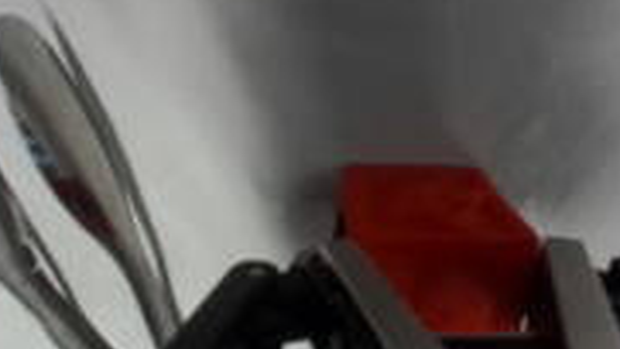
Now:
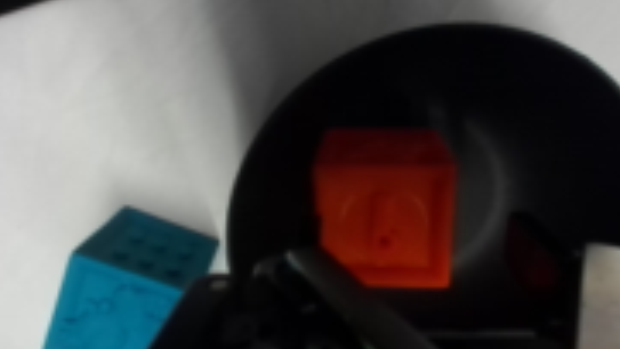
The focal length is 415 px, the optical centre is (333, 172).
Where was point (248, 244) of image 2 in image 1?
out of view
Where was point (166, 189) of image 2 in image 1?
out of view
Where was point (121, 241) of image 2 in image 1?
out of view
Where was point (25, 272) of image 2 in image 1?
out of view
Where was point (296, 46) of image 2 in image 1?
out of view
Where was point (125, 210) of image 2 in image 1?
out of view
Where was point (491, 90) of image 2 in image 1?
out of view
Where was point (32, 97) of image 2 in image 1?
out of view
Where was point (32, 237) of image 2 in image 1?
out of view
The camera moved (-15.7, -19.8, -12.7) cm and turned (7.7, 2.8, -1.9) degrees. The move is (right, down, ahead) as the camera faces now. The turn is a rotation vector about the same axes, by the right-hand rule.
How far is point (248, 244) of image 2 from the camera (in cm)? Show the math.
Same point in image 1: out of view, so can't triangulate
Depth by eye ~ 18.1 cm
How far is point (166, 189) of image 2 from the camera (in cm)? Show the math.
Same point in image 1: out of view, so can't triangulate
Depth by eye ~ 22.1 cm
